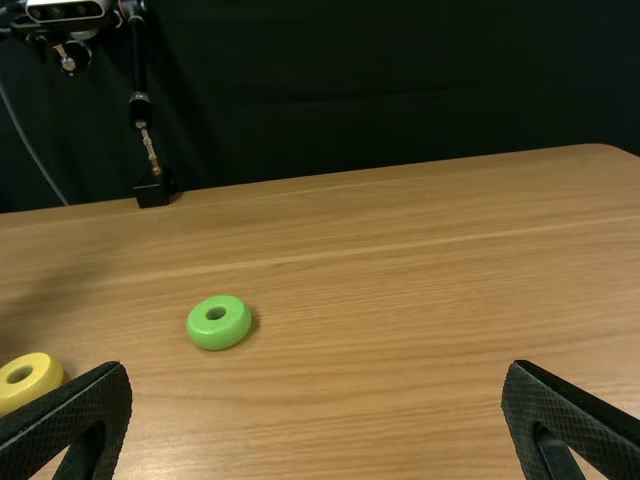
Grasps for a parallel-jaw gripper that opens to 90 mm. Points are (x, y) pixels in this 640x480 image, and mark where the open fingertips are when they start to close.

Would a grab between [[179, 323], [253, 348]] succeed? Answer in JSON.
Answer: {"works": true}

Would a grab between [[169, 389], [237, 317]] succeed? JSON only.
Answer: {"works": false, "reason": "finger_hits_object"}

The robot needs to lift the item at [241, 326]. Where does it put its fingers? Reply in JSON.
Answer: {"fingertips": [[177, 344], [263, 313]]}

